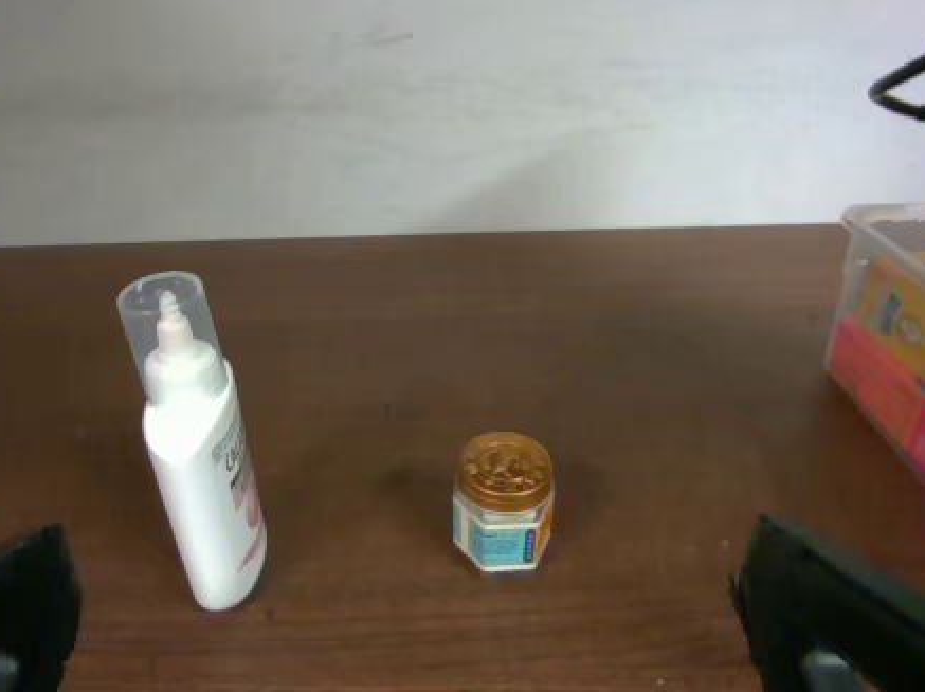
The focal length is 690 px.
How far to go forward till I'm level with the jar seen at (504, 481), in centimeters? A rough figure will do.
15 cm.
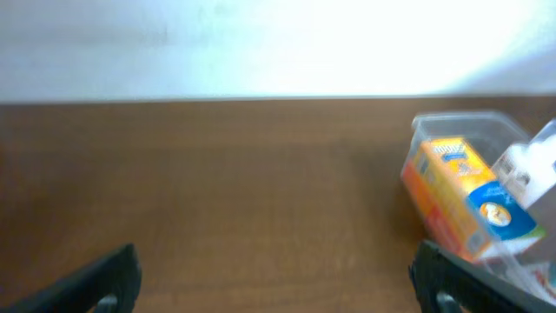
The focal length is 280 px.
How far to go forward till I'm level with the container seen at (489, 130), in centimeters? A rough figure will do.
30 cm.
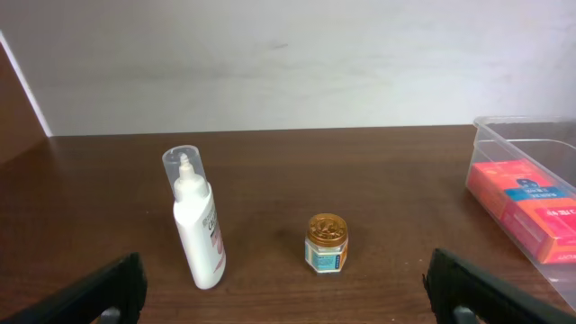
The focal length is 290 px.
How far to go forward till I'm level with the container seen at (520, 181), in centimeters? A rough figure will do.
21 cm.
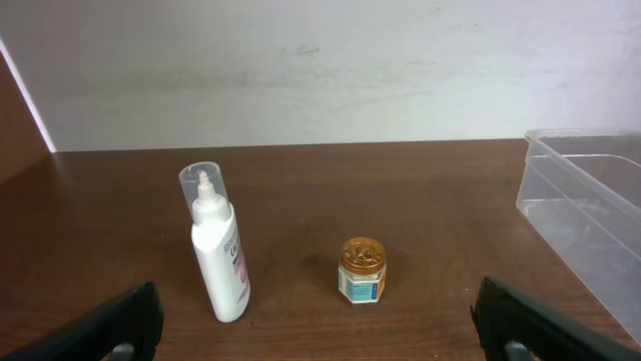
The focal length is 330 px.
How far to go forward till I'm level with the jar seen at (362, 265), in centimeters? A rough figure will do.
15 cm.
